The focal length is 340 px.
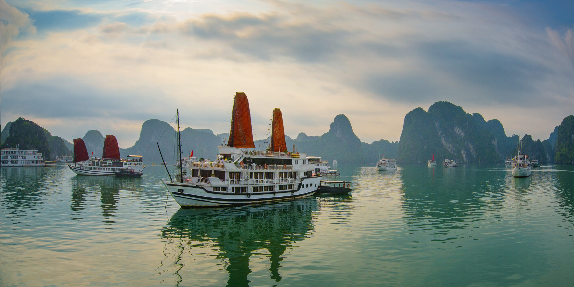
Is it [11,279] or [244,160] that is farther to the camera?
[244,160]

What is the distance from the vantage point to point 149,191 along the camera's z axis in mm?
57469

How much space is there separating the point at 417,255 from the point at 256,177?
23.6 metres

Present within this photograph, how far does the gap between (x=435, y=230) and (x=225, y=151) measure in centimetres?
2431

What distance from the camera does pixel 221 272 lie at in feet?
61.6

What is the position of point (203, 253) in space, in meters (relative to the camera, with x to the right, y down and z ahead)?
(-5.44, 7.13, 22.22)

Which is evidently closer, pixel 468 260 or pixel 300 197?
pixel 468 260

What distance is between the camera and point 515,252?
2278cm

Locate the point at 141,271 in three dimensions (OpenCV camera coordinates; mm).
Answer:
(-8012, 7039, 18828)

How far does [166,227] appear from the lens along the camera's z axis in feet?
97.9

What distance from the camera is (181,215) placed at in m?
34.8

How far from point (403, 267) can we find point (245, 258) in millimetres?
9423

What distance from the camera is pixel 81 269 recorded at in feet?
62.5

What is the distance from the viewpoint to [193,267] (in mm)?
19656

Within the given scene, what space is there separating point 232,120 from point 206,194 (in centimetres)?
1254

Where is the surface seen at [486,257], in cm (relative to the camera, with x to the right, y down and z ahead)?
(1277, 726, 2192)

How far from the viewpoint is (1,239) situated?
24500mm

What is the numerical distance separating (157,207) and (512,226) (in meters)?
36.7

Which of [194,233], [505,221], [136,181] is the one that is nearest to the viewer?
[194,233]

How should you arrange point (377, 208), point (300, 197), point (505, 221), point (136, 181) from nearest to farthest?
point (505, 221) < point (377, 208) < point (300, 197) < point (136, 181)

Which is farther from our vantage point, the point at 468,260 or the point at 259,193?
the point at 259,193

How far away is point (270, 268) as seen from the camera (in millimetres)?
19422

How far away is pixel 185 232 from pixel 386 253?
51.5 ft
